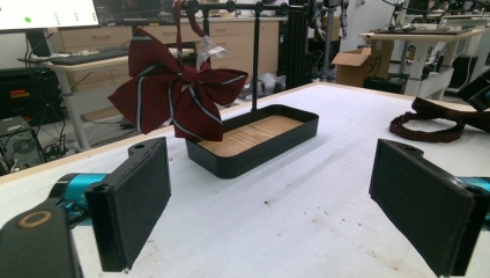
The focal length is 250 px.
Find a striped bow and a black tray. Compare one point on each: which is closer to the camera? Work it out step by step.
Striped bow: at (170, 92), depth ≈ 28.6 cm
Black tray: at (266, 131), depth ≈ 39.9 cm
Comparison: 28.6 < 39.9
Answer: striped bow
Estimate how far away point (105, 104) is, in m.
1.720
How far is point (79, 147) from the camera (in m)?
1.676
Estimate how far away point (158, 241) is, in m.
0.216
